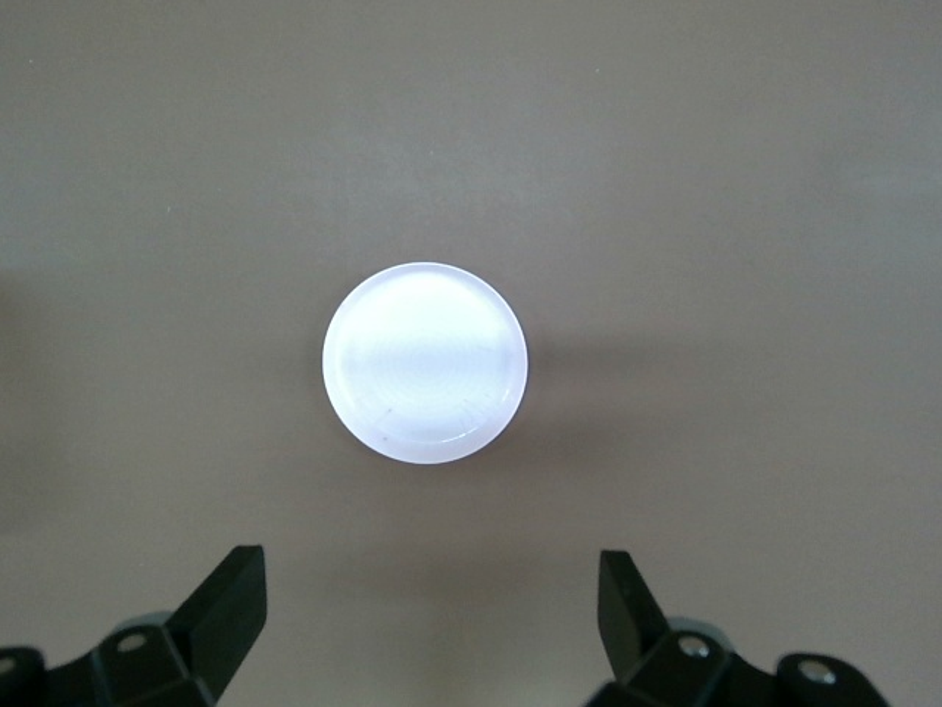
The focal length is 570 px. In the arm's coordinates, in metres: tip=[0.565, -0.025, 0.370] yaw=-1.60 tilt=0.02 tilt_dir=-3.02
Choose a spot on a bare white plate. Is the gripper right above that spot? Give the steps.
Bare white plate: pixel (424, 363)
Spot straight below the gripper: (457, 366)
Offset right in the image ≈ -0.031 m
Offset up in the image ≈ 0.003 m
Image right, in the arm's axes = (cos(yaw), sin(yaw)) = (cos(-1.60), sin(-1.60)) = (-0.029, -1.000)
Image up, in the arm's axes = (-sin(yaw), cos(yaw)) = (1.000, -0.029)
Move = offset right × image right + offset up × image up = -0.031 × (-0.029, -1.000) + 0.003 × (1.000, -0.029) = (0.004, 0.031) m
New position = tip + move = (0.565, -0.025) + (0.004, 0.031) = (0.569, 0.006) m
Length of the move = √(0.004² + 0.031²) = 0.031 m
Lined up (within 0.02 m)? 0.031 ≥ 0.02, so no
